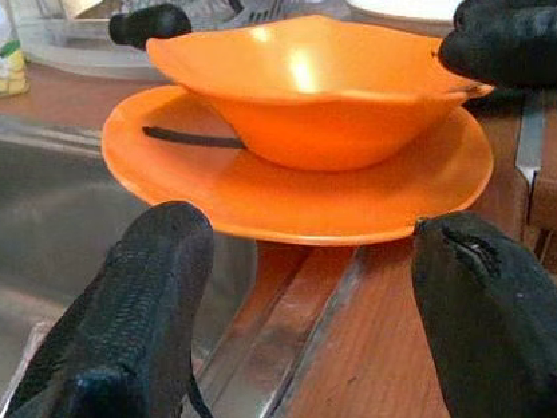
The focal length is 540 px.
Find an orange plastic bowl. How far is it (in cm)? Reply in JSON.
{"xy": [350, 79], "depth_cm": 36.7}
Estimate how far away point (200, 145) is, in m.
0.322
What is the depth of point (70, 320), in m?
0.068
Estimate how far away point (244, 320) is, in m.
0.208
